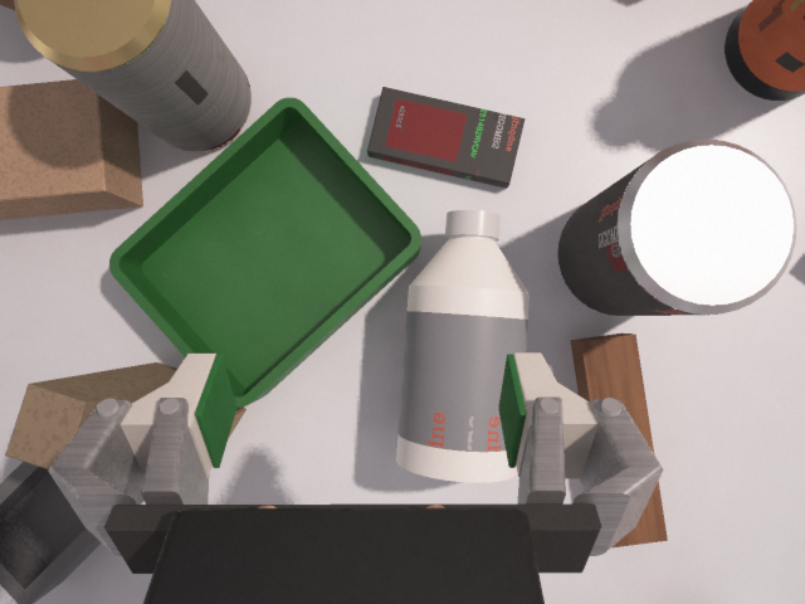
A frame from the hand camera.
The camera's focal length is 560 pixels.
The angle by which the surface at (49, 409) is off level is 0°.
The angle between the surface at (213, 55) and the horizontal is 90°.
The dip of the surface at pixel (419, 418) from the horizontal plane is 43°.
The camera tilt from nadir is 2°.
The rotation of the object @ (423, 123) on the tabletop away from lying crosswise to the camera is 13°.
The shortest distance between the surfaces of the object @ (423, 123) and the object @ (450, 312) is 0.03 m.
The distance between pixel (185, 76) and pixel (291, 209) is 0.10 m.
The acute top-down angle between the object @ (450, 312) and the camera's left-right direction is 86°.
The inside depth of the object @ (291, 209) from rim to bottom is 0.03 m.
